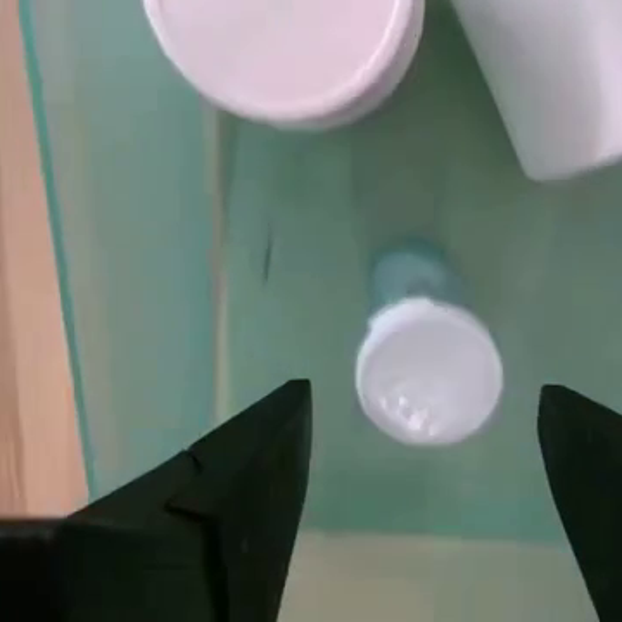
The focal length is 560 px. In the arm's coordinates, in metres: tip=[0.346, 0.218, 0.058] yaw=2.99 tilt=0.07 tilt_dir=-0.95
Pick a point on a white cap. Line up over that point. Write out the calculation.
White cap: at (431, 380)
Going straight down, the gripper lands at: (434, 414)
Error right in the picture ≈ -0.001 m
Error up in the picture ≈ 0.012 m
Picture right, in the arm's axes = (cos(yaw), sin(yaw)) = (cos(2.99), sin(2.99)) = (-0.989, 0.151)
Picture up, in the arm's axes = (-sin(yaw), cos(yaw)) = (-0.151, -0.989)
Move = error right * picture right + error up * picture up = -0.001 * (-0.989, 0.151) + 0.012 * (-0.151, -0.989) = (-0.001, -0.012) m
New position = tip + move = (0.346, 0.218) + (-0.001, -0.012) = (0.345, 0.206) m
Length of the move = sqrt((-0.001)^2 + (-0.012)^2) = 0.012 m
Lined up before moving (within 0.02 m)? 0.012 < 0.02, so yes
